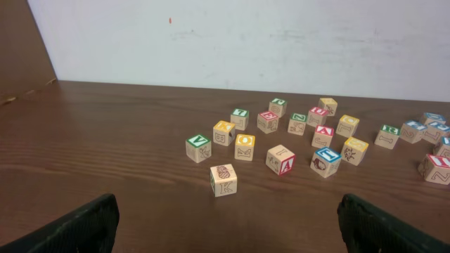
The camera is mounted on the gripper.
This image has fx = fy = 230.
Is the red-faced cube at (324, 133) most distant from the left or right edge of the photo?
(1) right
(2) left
(2) left
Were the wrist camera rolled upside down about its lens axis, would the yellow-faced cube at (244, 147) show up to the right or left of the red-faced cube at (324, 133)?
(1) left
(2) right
(2) right
